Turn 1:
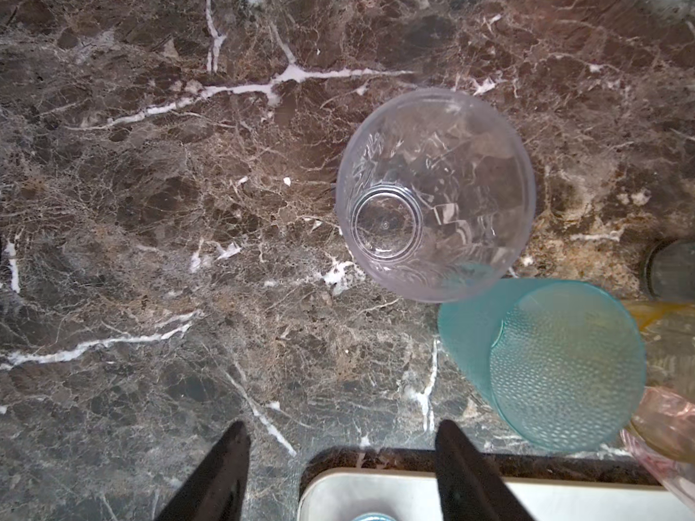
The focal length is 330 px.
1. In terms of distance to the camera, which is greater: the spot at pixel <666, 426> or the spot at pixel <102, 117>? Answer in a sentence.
Between the spot at pixel <666, 426> and the spot at pixel <102, 117>, the greater distance from the camera belongs to the spot at pixel <102, 117>.
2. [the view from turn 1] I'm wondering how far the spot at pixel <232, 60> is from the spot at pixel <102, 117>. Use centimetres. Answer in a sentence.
The direct distance between the spot at pixel <102, 117> and the spot at pixel <232, 60> works out to 11.6 cm.
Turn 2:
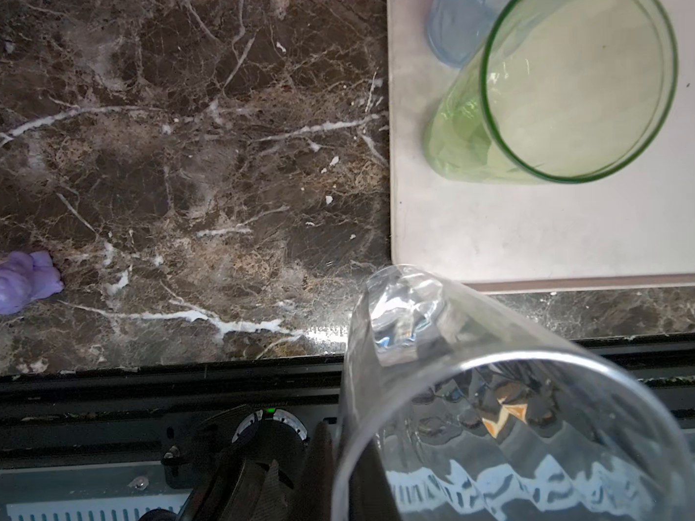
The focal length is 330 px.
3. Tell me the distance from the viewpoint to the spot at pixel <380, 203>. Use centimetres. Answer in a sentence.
The spot at pixel <380, 203> is at a depth of 28.4 cm.
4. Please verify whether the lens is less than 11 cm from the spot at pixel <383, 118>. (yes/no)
No.
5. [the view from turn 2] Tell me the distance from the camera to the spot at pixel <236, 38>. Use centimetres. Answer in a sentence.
The camera depth at the spot at pixel <236, 38> is 26.2 cm.
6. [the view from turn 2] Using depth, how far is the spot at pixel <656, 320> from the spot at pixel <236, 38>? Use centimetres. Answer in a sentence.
The 3D distance between the spot at pixel <656, 320> and the spot at pixel <236, 38> comes to 43.0 cm.
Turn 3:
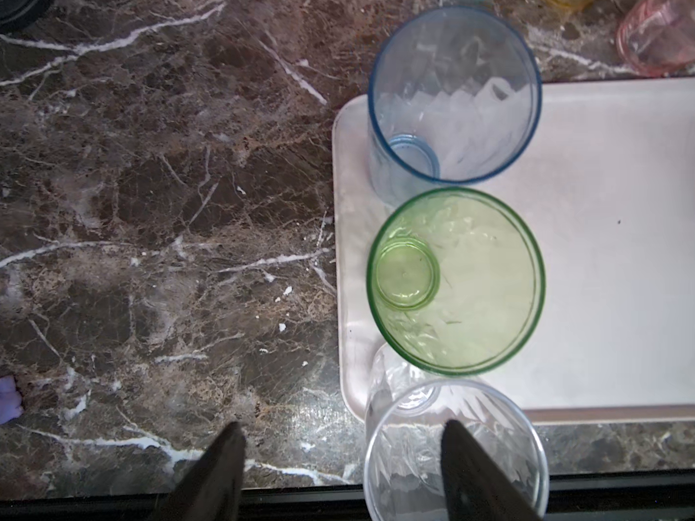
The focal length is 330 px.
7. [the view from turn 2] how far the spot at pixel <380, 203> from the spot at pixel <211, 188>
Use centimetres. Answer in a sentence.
Taking depth into account, the spot at pixel <380, 203> and the spot at pixel <211, 188> are 14.5 cm apart.
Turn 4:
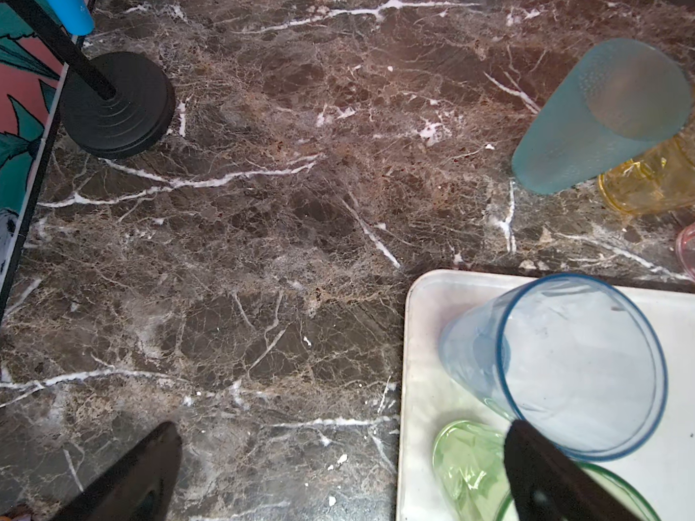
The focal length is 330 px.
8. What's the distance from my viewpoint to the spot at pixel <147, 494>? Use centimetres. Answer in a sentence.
The distance from the camera to the spot at pixel <147, 494> is 8.1 cm.
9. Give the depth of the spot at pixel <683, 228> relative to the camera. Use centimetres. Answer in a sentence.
From the lens, the spot at pixel <683, 228> is about 33.4 cm away.
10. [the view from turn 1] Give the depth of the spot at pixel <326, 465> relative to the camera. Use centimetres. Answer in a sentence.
The camera is separated from the spot at pixel <326, 465> by 27.4 cm.
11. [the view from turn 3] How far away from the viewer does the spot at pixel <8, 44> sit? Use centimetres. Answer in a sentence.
The estimated depth of the spot at pixel <8, 44> from the camera is 30.0 cm.
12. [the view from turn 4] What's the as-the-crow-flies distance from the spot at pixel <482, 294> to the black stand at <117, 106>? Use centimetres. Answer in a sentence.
The Euclidean distance from the spot at pixel <482, 294> to the black stand at <117, 106> measures 39.9 cm.
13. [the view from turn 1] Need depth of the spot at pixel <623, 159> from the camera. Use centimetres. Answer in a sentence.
Looking through the camera, the spot at pixel <623, 159> is about 28.4 cm away.
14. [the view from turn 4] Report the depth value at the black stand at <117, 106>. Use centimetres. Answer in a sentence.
Seen from the camera, the black stand at <117, 106> lies at a depth of 32.4 cm.
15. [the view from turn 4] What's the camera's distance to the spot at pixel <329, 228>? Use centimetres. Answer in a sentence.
The spot at pixel <329, 228> lies at roughly 32.5 cm from the camera.
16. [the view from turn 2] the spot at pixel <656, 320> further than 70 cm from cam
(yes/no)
No.
